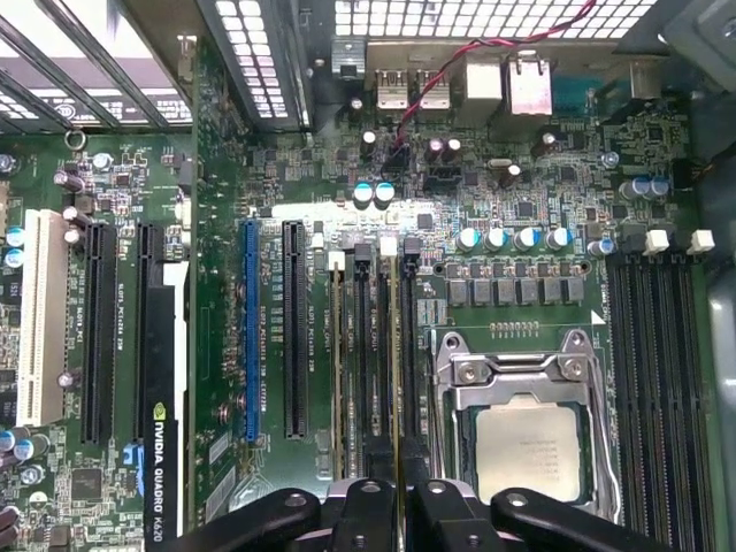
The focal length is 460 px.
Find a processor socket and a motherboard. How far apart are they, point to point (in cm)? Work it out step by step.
Processor socket: pixel (531, 431), depth ~ 18.9 cm
Motherboard: pixel (289, 173), depth ~ 20.3 cm
Difference in the image plane ~ 15.2 cm
Depth difference = 20.3 - 18.9 = 1.4 cm
Distance = sqrt(difference in the image plane**2 + depth difference**2) = sqrt(15.2**2 + 1.4**2) = 15.3 cm
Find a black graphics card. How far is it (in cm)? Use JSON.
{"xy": [167, 461], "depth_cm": 12.2}
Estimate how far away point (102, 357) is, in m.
0.187
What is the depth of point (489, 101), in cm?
18.5
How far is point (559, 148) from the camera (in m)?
0.210
